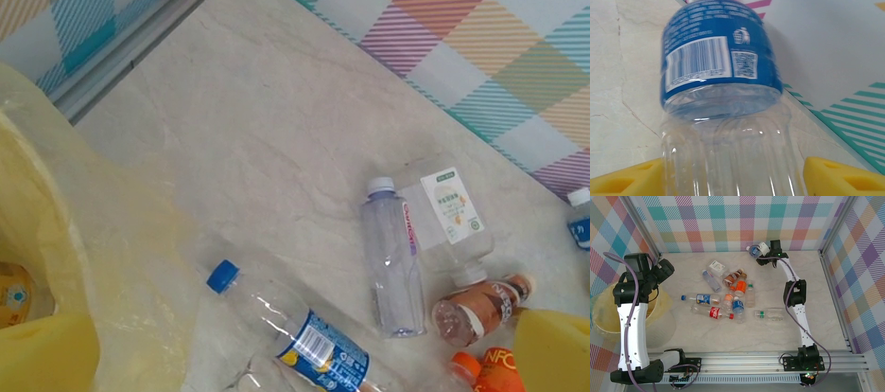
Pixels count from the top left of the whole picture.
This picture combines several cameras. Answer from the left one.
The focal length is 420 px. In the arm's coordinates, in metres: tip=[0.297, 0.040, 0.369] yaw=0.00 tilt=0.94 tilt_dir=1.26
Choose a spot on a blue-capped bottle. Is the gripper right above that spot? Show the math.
Blue-capped bottle: pixel (308, 345)
Spot straight below the gripper: (161, 355)
Gap right in the picture: about 0.123 m
Gap up in the picture: about 0.008 m
Picture right, in the arm's axes = (cos(yaw), sin(yaw)) = (cos(0.00), sin(0.00)) = (1.000, 0.000)
Picture up, in the arm's axes = (-sin(yaw), cos(yaw)) = (0.000, 1.000)
Move = gap right * picture right + gap up * picture up = 0.123 * (1.000, 0.000) + 0.008 * (0.000, 1.000) = (0.123, 0.008) m
Target = tip + move = (0.297, 0.040) + (0.123, 0.008) = (0.420, 0.048) m
Length of the move = sqrt(0.123^2 + 0.008^2) = 0.123 m
Lined up (within 0.02 m)? 0.123 >= 0.02, so no
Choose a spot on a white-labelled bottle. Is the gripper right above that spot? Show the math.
White-labelled bottle: pixel (446, 212)
Spot straight below the gripper: (161, 355)
Gap right in the picture: about 0.306 m
Gap up in the picture: about 0.158 m
Picture right, in the arm's axes = (cos(yaw), sin(yaw)) = (cos(0.00), sin(0.00)) = (1.000, 0.000)
Picture up, in the arm's axes = (-sin(yaw), cos(yaw)) = (0.000, 1.000)
Move = gap right * picture right + gap up * picture up = 0.306 * (1.000, 0.000) + 0.158 * (0.000, 1.000) = (0.306, 0.158) m
Target = tip + move = (0.297, 0.040) + (0.306, 0.158) = (0.603, 0.198) m
Length of the move = sqrt(0.306^2 + 0.158^2) = 0.344 m
Lined up (within 0.02 m)? 0.344 >= 0.02, so no
